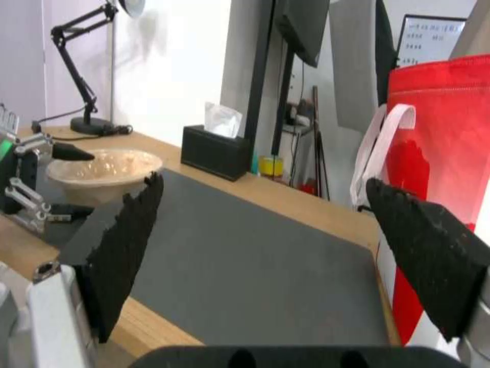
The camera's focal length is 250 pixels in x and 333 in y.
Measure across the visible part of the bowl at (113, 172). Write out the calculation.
True span ≈ 20.0 cm
Edges: (61, 187), (161, 160)
Span in the image = sqrt((161 - 61)^2 + (187 - 160)^2) = 104 px
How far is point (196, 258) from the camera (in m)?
0.434
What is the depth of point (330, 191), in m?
3.121
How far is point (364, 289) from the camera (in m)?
0.451
